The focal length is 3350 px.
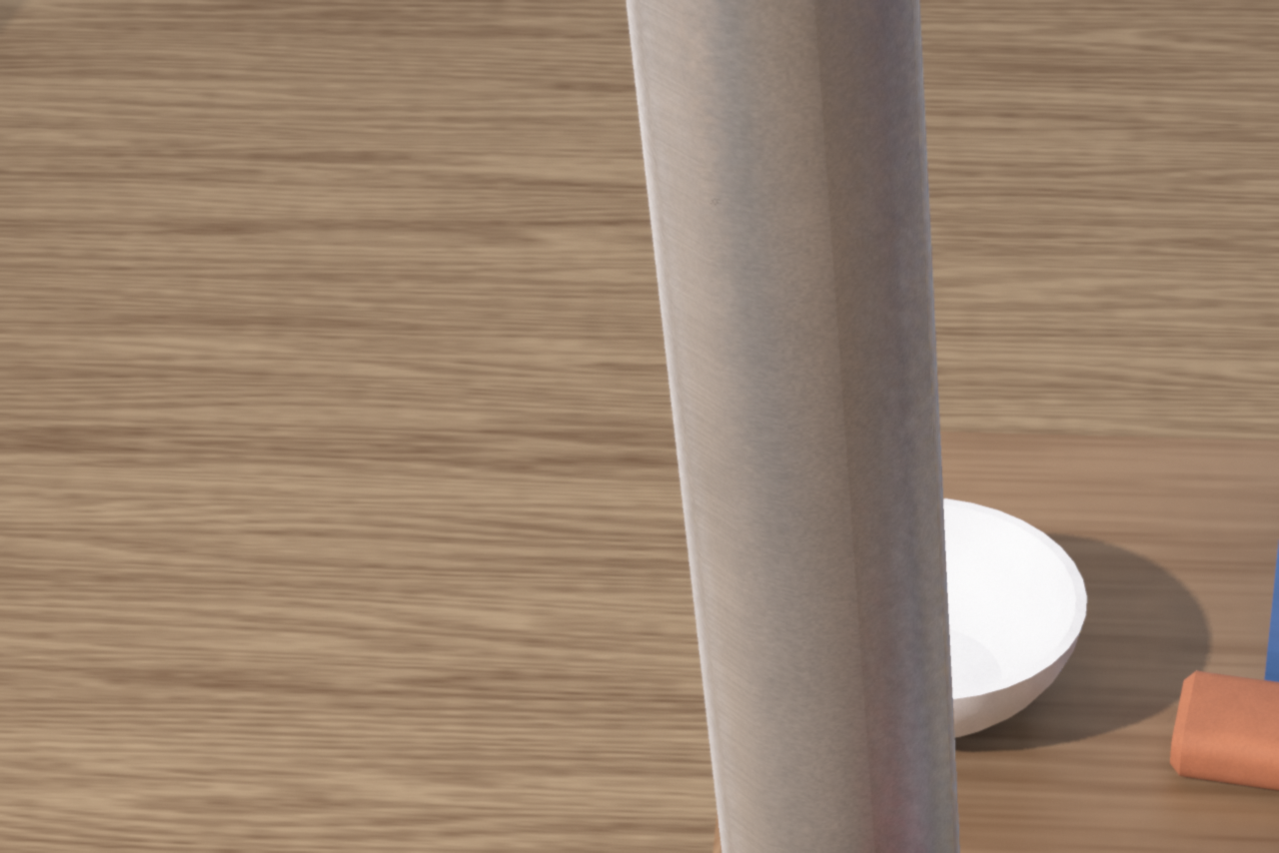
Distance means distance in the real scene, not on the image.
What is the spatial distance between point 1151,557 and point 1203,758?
0.340 feet

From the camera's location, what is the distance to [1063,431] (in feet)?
7.334

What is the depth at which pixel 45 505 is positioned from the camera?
7.205ft

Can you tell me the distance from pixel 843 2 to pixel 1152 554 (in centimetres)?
51.3

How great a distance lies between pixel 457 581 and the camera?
211.6cm

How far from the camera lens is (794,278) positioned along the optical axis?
0.523 metres

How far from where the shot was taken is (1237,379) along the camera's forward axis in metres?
2.282

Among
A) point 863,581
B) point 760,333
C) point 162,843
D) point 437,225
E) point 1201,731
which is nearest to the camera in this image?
point 760,333

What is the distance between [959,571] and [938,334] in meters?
1.393

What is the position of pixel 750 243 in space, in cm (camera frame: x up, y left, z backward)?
(2.8, -1.7, -51.9)

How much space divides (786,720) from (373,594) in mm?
1535

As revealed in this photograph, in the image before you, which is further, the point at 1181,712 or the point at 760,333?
the point at 1181,712

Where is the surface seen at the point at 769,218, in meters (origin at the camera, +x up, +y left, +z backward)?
(0.032, -0.020, -0.515)

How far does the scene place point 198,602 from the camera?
210.5cm

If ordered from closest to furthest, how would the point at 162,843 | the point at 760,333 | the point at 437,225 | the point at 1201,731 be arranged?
the point at 760,333 < the point at 1201,731 < the point at 162,843 < the point at 437,225

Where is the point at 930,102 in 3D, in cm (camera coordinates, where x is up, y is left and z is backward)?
(25.3, -22.7, -261.1)

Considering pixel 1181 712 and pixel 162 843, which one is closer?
pixel 1181 712

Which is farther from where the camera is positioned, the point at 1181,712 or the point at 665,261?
the point at 1181,712

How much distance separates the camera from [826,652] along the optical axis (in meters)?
0.573

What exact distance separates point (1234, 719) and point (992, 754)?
66mm

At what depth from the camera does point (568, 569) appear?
212.4 cm

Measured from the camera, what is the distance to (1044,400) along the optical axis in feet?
7.438

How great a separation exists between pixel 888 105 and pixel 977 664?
44.4 cm
